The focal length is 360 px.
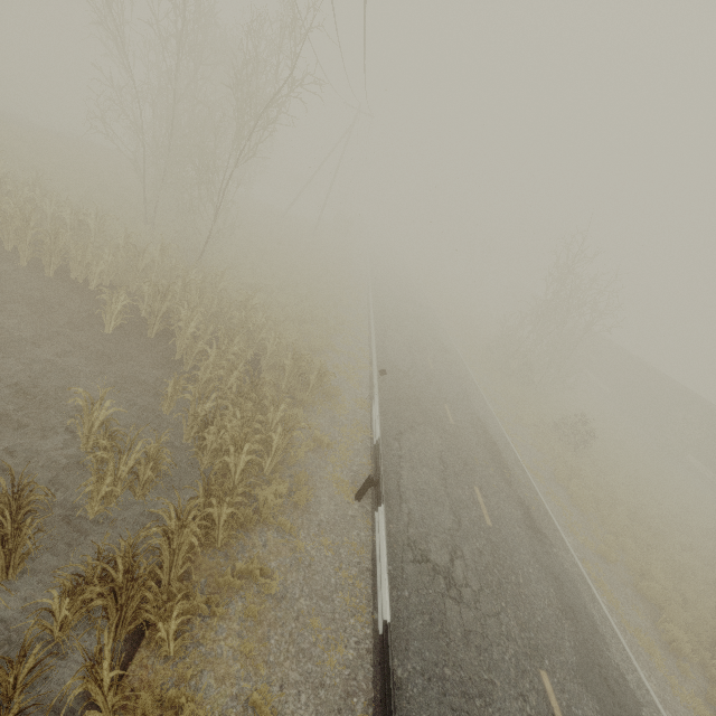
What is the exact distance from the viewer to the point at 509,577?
9234 millimetres

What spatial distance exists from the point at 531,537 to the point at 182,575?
1005 centimetres

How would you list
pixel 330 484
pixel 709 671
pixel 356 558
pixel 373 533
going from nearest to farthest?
pixel 356 558, pixel 373 533, pixel 330 484, pixel 709 671

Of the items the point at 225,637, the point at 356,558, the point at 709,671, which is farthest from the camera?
the point at 709,671

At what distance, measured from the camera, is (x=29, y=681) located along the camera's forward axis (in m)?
4.27

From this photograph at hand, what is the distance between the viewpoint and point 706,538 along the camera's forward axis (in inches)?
711

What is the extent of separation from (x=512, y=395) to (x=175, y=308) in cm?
2034

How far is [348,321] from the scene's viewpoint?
20.3 meters

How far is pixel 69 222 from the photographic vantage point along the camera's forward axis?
12922 millimetres

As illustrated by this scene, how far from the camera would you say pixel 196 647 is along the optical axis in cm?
536

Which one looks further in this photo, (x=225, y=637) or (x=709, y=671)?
(x=709, y=671)

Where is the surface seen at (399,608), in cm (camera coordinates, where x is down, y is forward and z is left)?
(504, 721, -85)

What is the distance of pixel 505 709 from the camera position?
645 cm

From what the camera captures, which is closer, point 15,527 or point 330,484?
point 15,527

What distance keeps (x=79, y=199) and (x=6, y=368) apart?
42.6 ft

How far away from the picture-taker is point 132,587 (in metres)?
4.66

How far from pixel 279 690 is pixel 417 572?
3735mm

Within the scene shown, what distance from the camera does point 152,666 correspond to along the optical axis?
198 inches

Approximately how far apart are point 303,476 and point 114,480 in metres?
3.94

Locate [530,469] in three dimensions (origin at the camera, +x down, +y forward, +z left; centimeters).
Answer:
(483, 1555, -751)

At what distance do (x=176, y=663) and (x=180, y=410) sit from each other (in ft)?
18.4

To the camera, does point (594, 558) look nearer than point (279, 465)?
No
